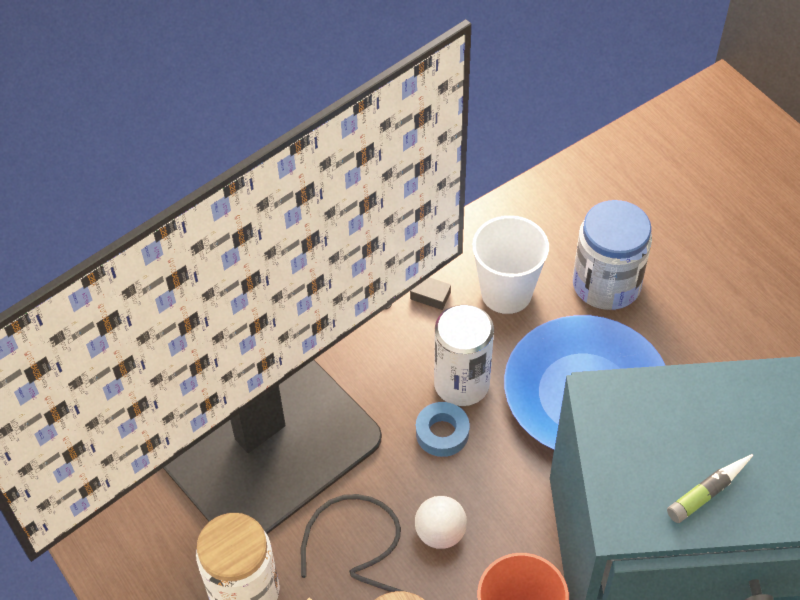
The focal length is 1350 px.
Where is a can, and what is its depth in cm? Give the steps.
Pixel: (463, 354)
Edges: (434, 354), (491, 356)
Span in the image = √((491 − 434)² + (356 − 354)²) = 57 px
Actual span ≈ 6.4 cm
Depth = focal length × actual span / span in the image = 1350 × 6.4 / 57 = 151.6 cm
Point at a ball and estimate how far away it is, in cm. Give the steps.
Pixel: (440, 522)
Edges: (441, 496), (441, 548)
Span in the image = 548 − 496 = 52 px
Actual span ≈ 5.5 cm
Depth = focal length × actual span / span in the image = 1350 × 5.5 / 52 = 142.8 cm
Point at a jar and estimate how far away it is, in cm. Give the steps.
Pixel: (612, 254)
Edges: (599, 307), (623, 201)
Span in the image = √((623 − 599)² + (307 − 201)²) = 109 px
Actual span ≈ 13.4 cm
Depth = focal length × actual span / span in the image = 1350 × 13.4 / 109 = 166.0 cm
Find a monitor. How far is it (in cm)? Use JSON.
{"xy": [236, 316], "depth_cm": 131.9}
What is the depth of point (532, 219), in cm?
174.4
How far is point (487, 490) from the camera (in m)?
1.524
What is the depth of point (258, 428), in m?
1.522
